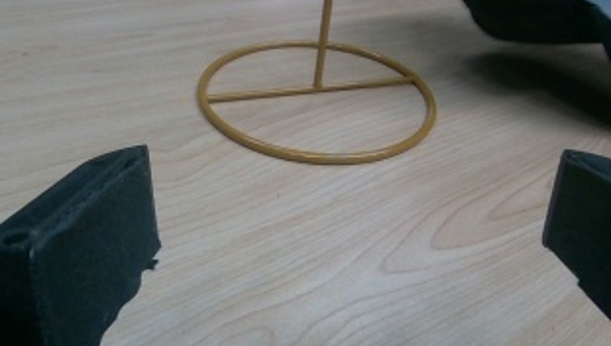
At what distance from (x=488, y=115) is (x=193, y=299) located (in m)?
0.22

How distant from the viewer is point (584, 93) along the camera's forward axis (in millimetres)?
322

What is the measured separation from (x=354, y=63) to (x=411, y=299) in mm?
209

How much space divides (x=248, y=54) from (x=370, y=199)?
0.17m

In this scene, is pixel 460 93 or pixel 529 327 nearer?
pixel 529 327

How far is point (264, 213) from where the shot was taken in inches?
7.81

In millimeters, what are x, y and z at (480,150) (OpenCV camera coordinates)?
(104, -14, 251)

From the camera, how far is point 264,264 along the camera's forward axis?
0.18 m

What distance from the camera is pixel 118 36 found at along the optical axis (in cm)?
33.6

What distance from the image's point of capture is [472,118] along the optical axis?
0.28 metres

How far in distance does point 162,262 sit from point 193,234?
0.02 meters

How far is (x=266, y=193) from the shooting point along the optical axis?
0.21 m

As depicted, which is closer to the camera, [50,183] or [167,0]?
[50,183]

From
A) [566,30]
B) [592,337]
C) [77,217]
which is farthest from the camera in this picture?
[566,30]

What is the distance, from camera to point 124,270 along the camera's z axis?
8.1 centimetres

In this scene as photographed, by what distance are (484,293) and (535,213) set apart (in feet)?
0.21

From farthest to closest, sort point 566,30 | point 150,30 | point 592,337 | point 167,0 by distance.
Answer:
1. point 167,0
2. point 150,30
3. point 566,30
4. point 592,337

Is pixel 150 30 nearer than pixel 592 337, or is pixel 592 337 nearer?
pixel 592 337

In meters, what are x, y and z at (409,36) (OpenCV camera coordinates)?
(0.096, -0.126, 0.385)

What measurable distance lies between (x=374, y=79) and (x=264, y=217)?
160mm

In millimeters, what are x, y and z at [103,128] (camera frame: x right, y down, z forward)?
(-114, -25, 239)

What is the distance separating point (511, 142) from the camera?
0.26 meters

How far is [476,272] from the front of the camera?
0.18 metres
